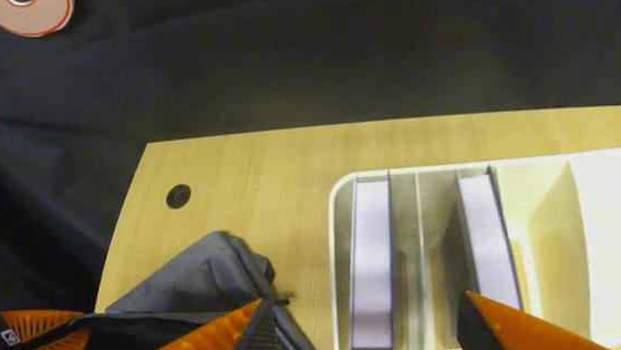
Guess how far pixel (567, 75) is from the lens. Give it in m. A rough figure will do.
0.43 m
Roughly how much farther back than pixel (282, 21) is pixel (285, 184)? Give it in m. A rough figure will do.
0.21 m
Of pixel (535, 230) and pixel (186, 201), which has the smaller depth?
pixel (535, 230)
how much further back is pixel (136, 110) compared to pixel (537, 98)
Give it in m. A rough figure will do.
0.10 m
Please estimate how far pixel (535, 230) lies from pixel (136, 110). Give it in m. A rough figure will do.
0.70 m
